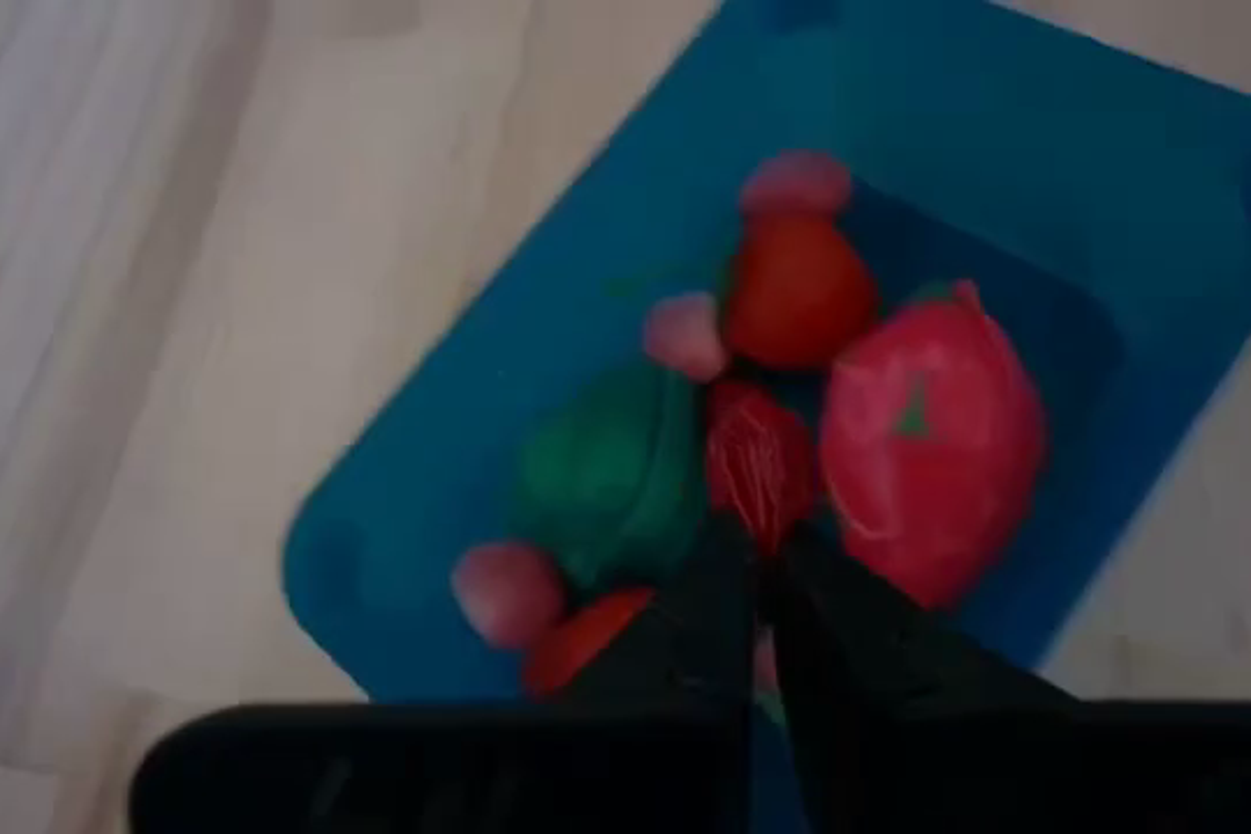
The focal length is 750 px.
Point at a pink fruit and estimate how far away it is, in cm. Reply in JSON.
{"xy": [506, 578], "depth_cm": 17.4}
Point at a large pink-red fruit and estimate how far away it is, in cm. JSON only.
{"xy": [932, 415], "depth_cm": 15.1}
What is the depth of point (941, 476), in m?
0.15
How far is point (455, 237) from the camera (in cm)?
25.1
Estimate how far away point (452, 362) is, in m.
0.17
